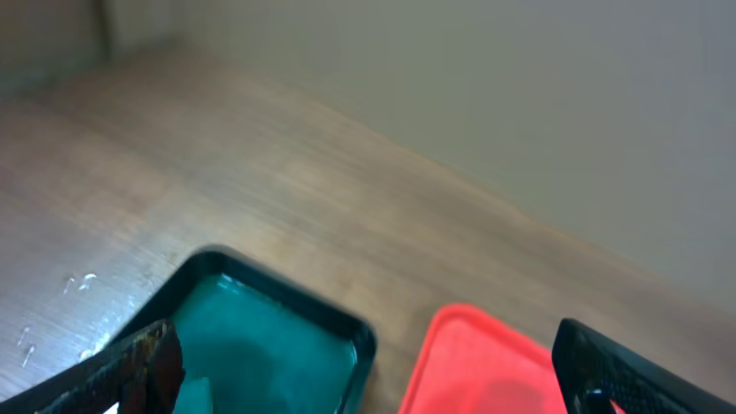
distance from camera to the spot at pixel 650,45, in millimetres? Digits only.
412
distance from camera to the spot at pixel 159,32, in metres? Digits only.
0.598
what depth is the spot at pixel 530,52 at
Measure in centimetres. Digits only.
45.9
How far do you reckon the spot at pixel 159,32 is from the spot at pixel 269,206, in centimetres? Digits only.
38.6
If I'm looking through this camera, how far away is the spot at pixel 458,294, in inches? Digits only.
17.7
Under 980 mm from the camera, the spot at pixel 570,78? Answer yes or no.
yes
